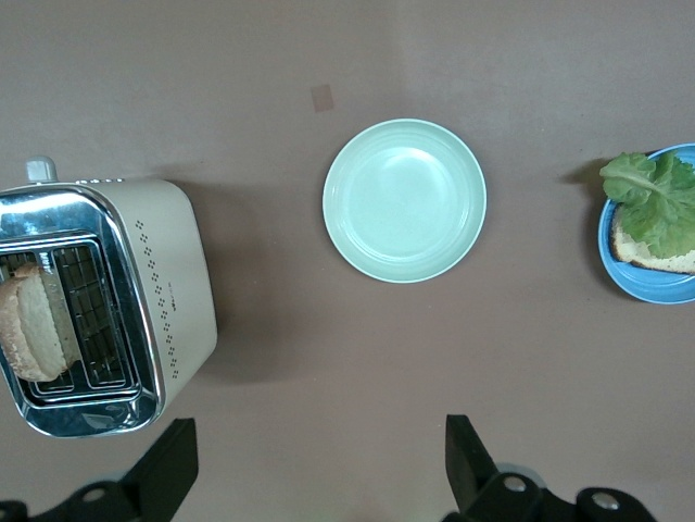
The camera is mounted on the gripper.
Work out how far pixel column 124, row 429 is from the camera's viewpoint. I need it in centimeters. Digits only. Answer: 41.9
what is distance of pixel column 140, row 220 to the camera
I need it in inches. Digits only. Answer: 16.0
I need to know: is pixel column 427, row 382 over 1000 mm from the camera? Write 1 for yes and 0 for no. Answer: 0
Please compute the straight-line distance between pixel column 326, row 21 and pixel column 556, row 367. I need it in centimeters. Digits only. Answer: 54.1
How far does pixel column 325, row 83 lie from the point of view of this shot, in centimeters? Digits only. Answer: 50.9
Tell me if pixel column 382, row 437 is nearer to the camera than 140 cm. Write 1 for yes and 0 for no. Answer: 1
